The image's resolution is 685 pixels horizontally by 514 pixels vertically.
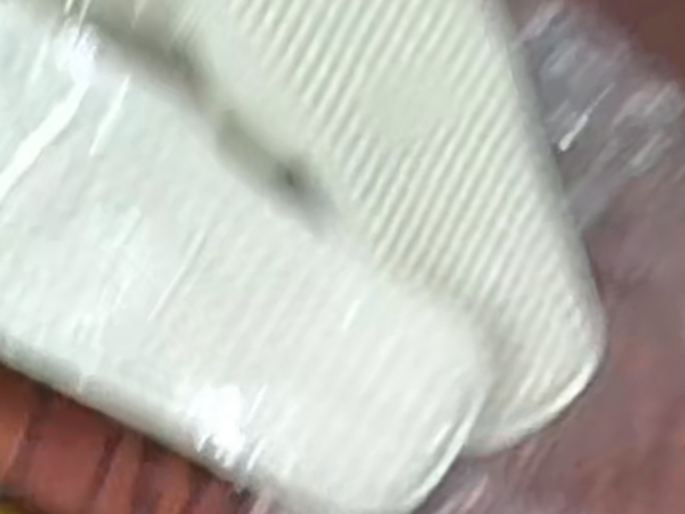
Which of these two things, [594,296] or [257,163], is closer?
[257,163]

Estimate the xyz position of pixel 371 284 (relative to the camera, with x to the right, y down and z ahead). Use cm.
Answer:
(1.0, 1.0, 43.8)

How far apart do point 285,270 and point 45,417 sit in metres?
0.112

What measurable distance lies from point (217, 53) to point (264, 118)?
29 millimetres

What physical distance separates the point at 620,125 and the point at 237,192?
0.163 metres

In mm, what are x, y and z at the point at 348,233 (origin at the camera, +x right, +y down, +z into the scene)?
(2, -8, 435)

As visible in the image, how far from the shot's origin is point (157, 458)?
448 millimetres

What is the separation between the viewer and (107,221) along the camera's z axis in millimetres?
424

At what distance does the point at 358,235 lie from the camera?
0.437 metres

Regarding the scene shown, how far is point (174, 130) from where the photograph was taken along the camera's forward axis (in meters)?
0.421

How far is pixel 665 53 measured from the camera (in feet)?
2.023

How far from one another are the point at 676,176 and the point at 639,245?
3.0 cm

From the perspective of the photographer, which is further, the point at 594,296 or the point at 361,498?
the point at 594,296

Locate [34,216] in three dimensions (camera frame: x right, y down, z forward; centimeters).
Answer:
(-11.3, -1.5, 42.2)

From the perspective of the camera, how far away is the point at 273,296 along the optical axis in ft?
1.414

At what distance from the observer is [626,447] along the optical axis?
18.89 inches

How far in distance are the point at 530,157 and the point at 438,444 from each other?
0.387 feet

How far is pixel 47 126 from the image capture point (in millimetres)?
416

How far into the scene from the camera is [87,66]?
41.4 centimetres
